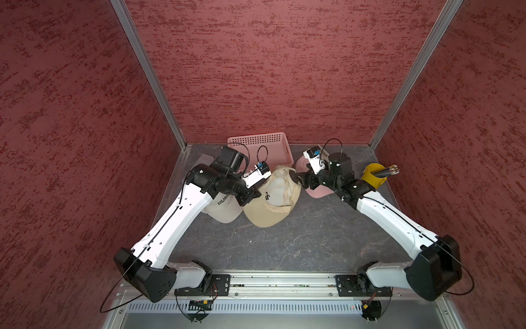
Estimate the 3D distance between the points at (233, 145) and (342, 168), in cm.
75.2
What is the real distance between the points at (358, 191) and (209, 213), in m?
0.662
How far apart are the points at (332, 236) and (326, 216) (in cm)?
9.4
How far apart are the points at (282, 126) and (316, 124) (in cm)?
19.9
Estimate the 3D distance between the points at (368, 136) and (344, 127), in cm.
18.1
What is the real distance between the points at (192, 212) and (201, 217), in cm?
51.9
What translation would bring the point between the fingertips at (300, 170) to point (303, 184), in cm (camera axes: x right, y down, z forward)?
-0.2, 4.9, -7.3
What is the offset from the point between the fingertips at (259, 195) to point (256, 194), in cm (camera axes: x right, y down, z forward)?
-0.6, -1.8, -9.5
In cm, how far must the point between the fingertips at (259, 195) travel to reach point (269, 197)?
9.9
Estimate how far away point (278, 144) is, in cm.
122.7
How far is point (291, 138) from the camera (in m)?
1.249
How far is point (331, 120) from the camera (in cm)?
112.8
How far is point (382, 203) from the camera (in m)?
0.523
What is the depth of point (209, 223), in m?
0.916
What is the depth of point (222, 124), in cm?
115.4
